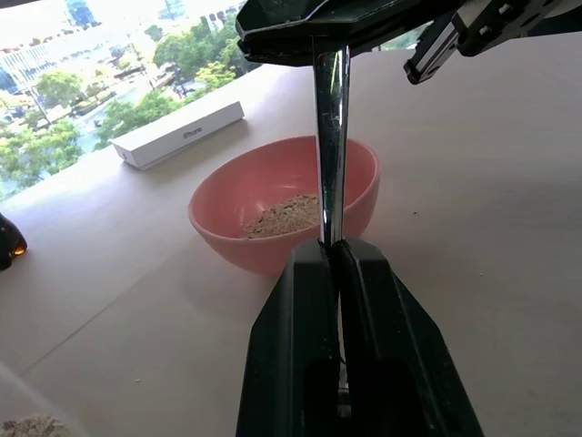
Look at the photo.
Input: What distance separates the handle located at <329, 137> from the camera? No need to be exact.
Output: 98 mm.
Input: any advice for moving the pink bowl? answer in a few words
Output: keep it level to avoid spilling
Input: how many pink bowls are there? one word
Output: one
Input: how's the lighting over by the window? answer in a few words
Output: very bright and washed out
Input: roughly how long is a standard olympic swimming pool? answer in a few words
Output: 50 metres
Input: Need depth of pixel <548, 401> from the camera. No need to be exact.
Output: 141 mm.
